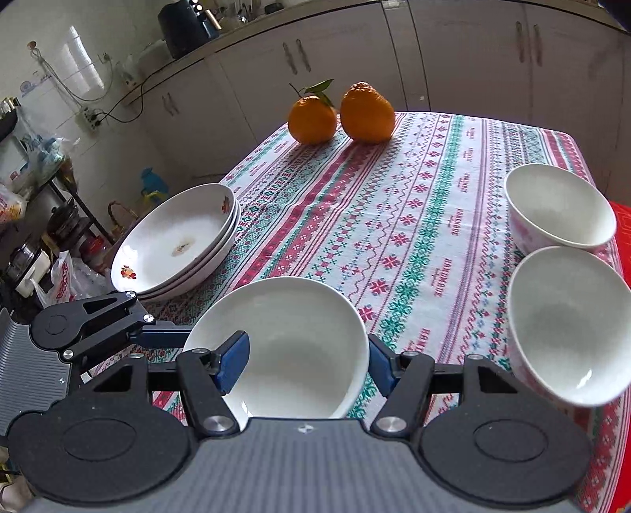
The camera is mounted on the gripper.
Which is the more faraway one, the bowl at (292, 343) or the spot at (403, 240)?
The spot at (403, 240)
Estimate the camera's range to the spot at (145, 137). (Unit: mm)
1566 millimeters
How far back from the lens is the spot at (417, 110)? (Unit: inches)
35.3 inches
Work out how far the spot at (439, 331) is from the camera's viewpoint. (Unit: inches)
7.7 inches
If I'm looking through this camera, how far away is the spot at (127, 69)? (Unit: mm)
1235 millimeters
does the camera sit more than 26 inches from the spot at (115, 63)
Yes
